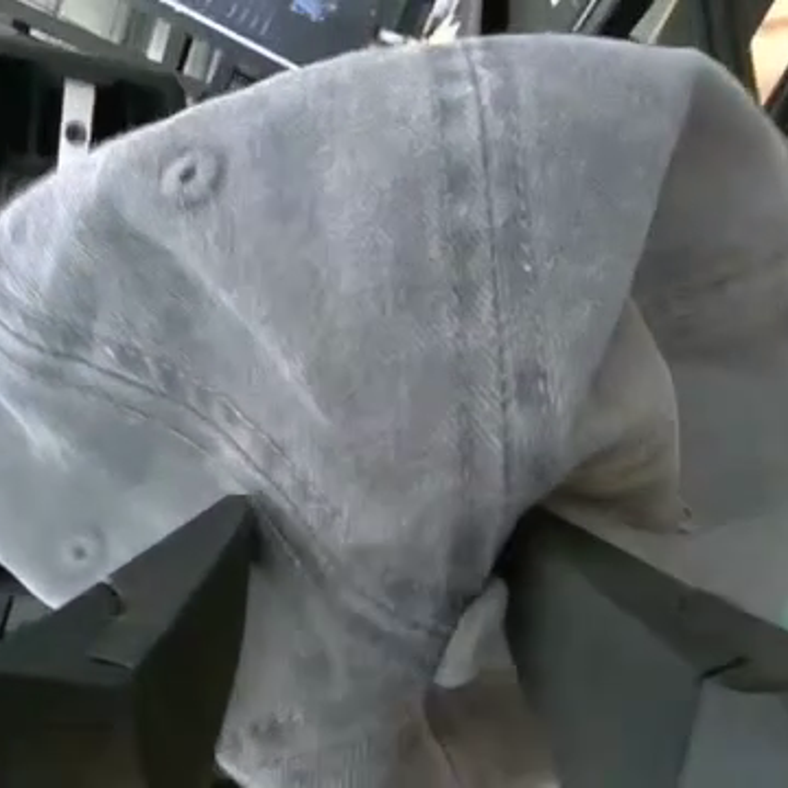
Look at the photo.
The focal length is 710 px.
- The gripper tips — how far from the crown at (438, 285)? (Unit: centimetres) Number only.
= 3.9
